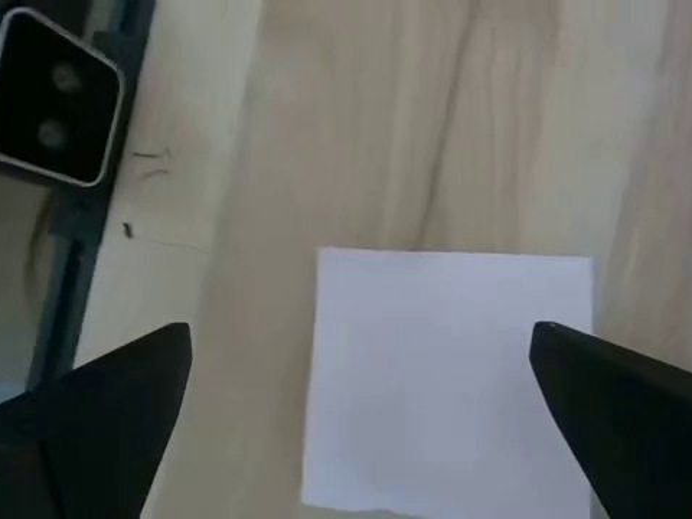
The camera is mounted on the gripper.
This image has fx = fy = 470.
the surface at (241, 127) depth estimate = 0.16 metres
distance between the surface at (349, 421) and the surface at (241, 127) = 0.10 metres
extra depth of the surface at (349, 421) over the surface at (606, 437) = 0.06 metres
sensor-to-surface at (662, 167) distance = 0.13 metres
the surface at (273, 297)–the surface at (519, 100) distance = 0.09 metres
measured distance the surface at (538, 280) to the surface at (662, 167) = 0.04 metres
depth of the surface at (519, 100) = 0.14 metres
